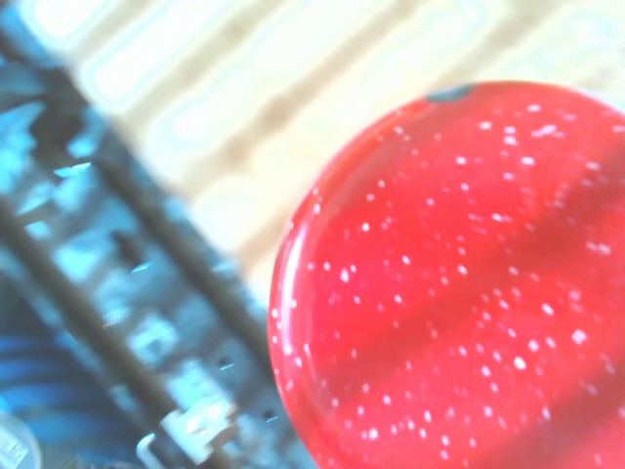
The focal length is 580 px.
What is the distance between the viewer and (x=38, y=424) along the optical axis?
0.30 metres

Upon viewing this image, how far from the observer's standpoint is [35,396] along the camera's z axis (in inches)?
12.11

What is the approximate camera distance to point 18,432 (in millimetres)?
296

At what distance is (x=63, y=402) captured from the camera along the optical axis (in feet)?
1.02

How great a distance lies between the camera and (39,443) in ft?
0.97
